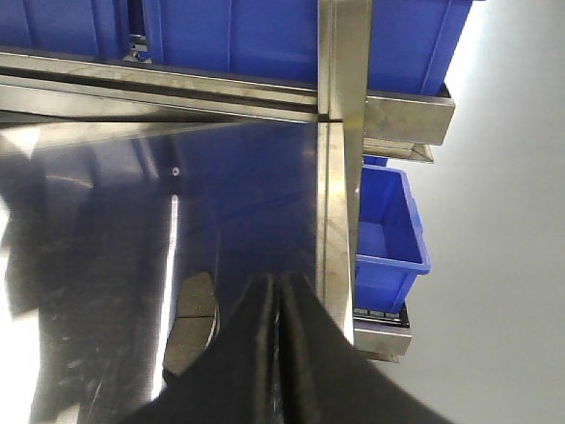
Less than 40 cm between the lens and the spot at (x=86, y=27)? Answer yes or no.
no
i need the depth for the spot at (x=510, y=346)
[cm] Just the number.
130.9
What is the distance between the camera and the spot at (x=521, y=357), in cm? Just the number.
128.3
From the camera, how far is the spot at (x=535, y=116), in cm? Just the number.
225.0
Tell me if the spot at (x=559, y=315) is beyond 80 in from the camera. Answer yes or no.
no
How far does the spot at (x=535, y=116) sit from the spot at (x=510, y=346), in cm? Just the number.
137.2
